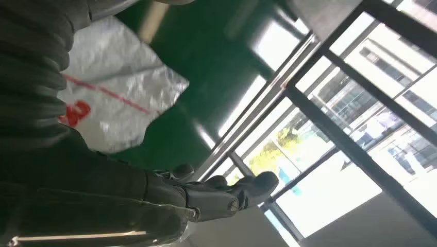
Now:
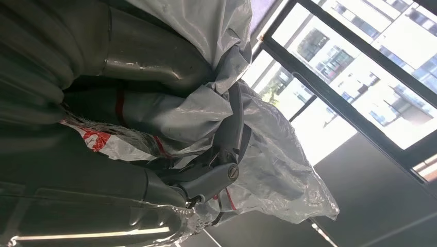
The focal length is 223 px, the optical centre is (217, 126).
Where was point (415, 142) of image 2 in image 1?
out of view
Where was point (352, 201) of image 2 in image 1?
out of view
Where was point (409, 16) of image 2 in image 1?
out of view
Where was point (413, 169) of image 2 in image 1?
out of view
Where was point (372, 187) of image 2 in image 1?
out of view
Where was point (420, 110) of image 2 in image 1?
out of view
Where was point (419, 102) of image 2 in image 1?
out of view
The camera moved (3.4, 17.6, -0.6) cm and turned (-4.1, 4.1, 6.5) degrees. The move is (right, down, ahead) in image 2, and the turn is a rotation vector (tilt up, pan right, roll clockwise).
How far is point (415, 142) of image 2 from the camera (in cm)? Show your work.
In image 1: out of view, so can't triangulate
Depth by eye ≈ 146.1 cm
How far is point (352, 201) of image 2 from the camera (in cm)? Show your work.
In image 1: out of view, so can't triangulate
Depth by eye ≈ 160.8 cm
